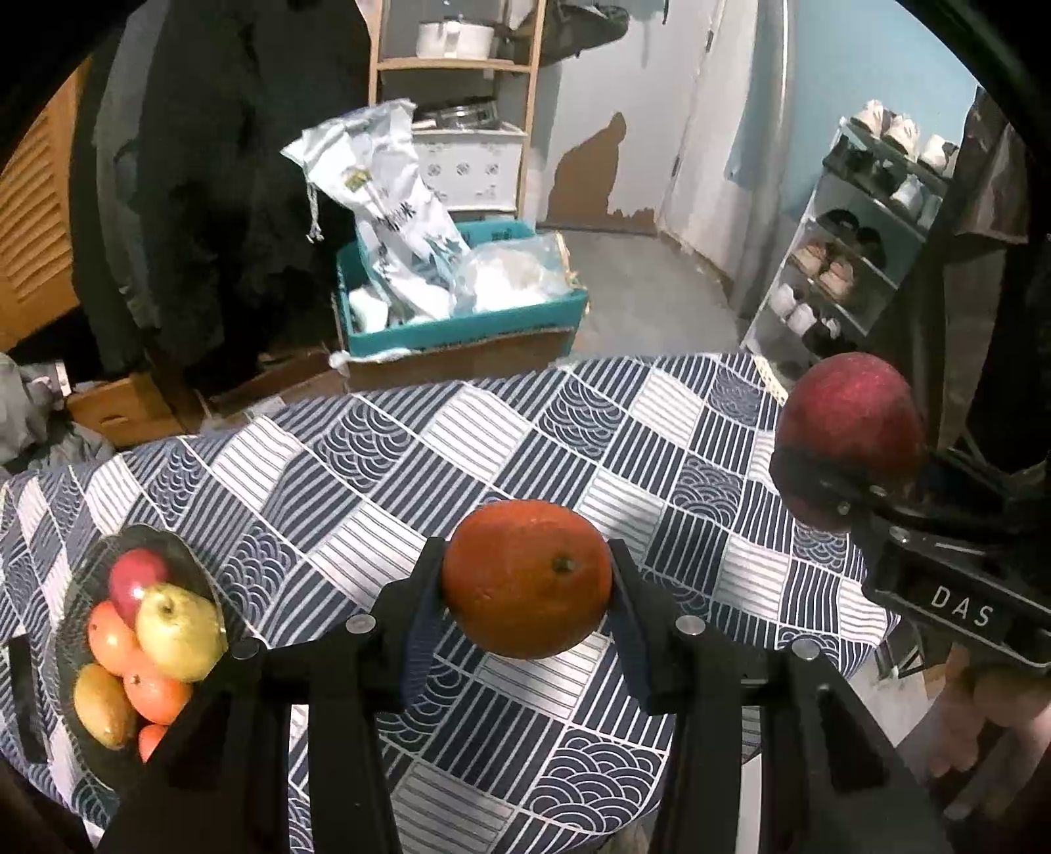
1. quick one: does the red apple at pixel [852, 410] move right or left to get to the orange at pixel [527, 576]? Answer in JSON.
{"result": "left"}
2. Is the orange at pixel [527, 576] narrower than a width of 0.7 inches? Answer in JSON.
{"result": false}
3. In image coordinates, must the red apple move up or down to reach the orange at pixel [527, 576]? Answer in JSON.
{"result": "down"}
